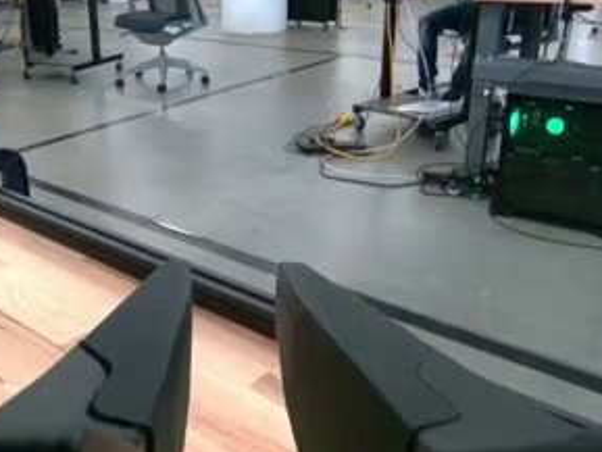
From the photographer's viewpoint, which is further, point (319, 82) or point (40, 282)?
point (319, 82)

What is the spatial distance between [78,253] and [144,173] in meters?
2.814

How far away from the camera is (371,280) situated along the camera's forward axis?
2.478 meters

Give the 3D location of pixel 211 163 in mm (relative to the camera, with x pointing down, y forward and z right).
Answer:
(-323, 3447, -469)

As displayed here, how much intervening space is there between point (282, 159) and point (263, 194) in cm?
49.5

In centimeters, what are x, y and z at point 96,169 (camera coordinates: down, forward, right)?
(-28.0, 326.8, -102.7)

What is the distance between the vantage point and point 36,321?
0.445m

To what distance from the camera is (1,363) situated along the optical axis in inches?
15.70

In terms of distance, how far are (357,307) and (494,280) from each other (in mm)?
2550

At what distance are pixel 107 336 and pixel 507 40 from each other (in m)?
3.635

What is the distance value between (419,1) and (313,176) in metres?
1.334

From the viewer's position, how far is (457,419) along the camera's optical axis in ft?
0.212

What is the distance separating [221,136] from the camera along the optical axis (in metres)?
3.841

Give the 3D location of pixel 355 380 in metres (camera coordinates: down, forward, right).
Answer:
(0.016, 0.075, 0.005)

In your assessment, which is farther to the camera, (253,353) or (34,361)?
(253,353)

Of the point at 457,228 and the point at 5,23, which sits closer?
the point at 457,228

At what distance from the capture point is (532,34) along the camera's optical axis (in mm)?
3373

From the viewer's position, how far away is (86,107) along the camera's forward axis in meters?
4.313

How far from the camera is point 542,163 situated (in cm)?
302.8

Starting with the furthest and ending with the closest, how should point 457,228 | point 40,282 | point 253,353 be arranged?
1. point 457,228
2. point 40,282
3. point 253,353

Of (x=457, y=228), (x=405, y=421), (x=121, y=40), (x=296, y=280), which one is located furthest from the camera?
(x=121, y=40)

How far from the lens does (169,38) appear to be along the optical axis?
15.292 feet

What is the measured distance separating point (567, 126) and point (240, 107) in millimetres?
2097
